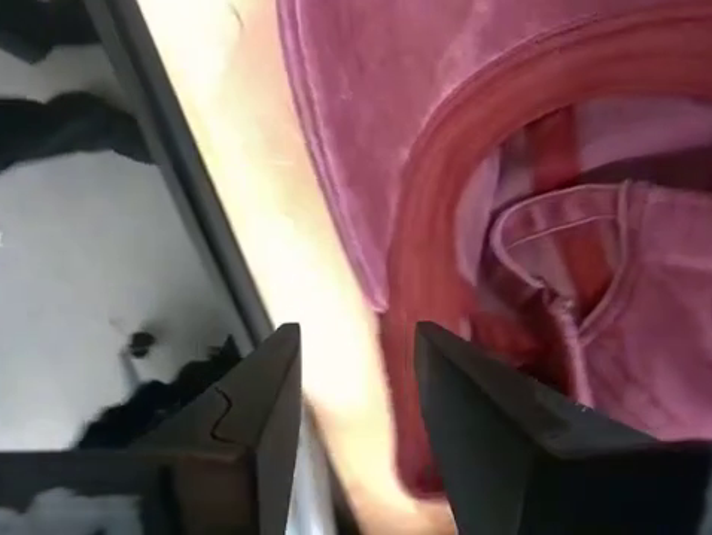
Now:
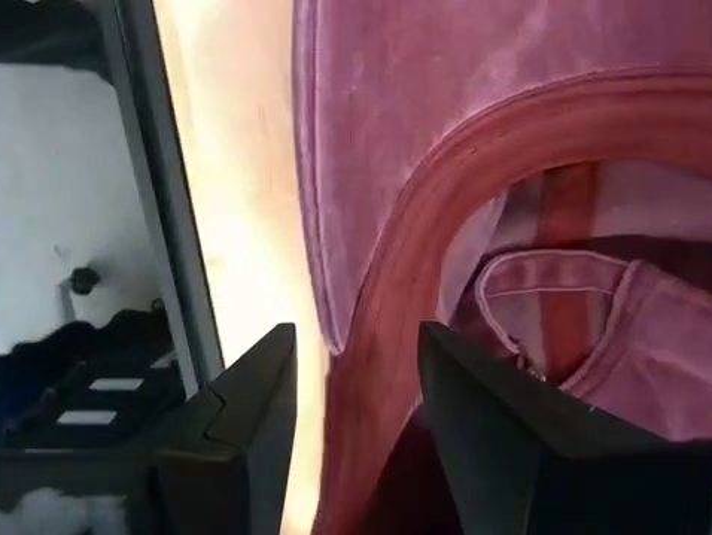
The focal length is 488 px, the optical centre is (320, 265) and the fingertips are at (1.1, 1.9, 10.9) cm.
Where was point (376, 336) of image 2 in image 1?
[411, 294]
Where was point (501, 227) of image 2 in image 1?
[500, 184]
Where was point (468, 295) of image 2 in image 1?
[488, 249]
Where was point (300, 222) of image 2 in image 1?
[326, 211]
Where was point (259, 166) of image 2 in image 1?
[285, 188]
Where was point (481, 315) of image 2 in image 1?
[502, 262]
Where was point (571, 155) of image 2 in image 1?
[544, 106]
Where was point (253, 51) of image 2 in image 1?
[260, 98]
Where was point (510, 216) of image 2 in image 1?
[506, 173]
